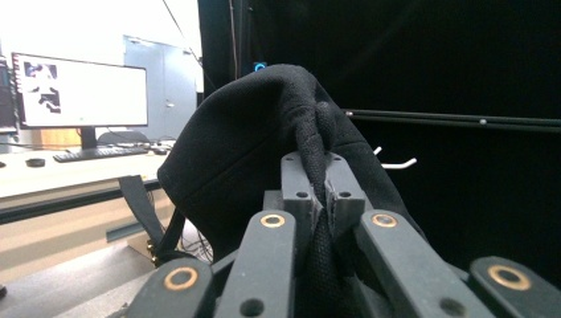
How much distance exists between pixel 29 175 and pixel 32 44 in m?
3.239

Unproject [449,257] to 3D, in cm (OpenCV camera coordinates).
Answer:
(63.9, 37.3, 108.2)

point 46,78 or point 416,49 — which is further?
point 46,78

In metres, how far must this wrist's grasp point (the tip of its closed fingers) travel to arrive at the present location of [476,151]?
1.102

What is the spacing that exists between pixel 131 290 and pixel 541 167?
1896 mm

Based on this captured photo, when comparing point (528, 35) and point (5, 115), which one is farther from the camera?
point (5, 115)

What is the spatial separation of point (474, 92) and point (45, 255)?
5.882ft

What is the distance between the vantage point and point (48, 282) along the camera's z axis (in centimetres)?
157.9

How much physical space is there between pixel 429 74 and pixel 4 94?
1824 mm

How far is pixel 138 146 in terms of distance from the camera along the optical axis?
1771 millimetres

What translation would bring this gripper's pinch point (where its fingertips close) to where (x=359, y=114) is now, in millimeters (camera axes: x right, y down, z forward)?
(317, -193, 1082)

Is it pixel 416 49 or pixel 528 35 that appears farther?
pixel 416 49

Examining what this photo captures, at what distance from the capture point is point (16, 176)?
113.6 centimetres

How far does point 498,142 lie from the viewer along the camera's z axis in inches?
37.46

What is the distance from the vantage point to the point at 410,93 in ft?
3.547

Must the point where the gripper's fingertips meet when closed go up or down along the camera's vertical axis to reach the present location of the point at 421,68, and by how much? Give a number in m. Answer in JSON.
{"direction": "up", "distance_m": 0.341}

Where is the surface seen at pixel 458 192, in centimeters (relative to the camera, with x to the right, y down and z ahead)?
(64.5, 12.2, 103.7)

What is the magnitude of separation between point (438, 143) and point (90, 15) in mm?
4553

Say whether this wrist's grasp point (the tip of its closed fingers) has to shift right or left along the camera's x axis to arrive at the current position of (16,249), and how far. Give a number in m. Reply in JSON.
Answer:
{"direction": "left", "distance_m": 1.060}

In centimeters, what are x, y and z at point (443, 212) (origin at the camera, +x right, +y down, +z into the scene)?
(61.3, 20.0, 107.3)

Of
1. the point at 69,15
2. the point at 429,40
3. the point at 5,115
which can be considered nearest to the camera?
the point at 429,40

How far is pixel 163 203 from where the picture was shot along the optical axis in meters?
1.621

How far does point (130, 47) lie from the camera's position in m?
4.312

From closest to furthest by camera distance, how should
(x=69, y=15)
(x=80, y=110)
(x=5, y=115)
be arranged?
(x=5, y=115), (x=80, y=110), (x=69, y=15)

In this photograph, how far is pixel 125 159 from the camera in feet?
4.970

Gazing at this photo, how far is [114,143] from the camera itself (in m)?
1.841

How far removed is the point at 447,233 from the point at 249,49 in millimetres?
1200
